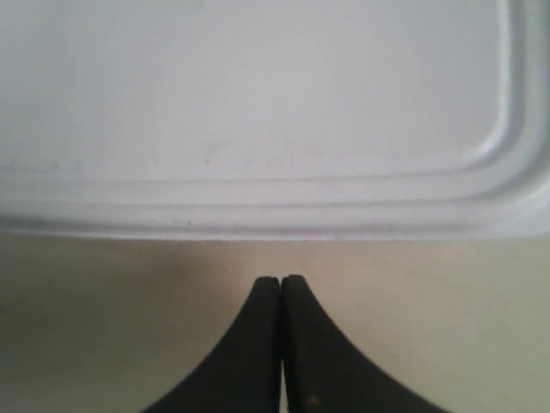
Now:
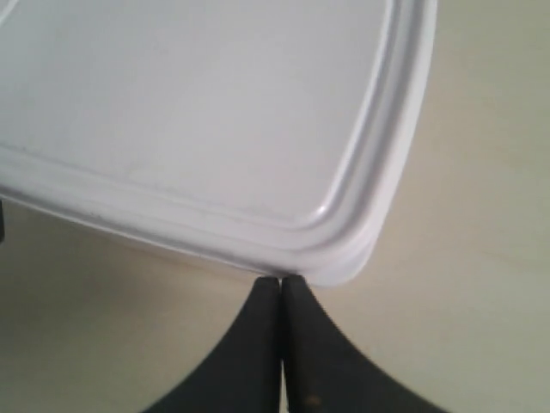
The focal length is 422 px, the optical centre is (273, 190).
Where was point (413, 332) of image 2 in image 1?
out of view
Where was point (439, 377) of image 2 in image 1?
out of view
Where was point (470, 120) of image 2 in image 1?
out of view
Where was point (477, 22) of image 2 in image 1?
out of view
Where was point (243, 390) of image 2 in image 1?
on the gripper
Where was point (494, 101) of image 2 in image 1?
out of view
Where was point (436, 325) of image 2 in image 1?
out of view
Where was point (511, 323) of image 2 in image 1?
out of view
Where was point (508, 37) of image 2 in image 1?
out of view
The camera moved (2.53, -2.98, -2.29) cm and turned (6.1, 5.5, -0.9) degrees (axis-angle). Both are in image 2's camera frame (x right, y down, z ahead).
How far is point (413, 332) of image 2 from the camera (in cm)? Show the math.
In image 1: out of view, so can't triangulate
Estimated depth ≈ 16.5 cm
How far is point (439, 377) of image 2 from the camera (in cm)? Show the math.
In image 1: out of view, so can't triangulate
Estimated depth ≈ 15.7 cm
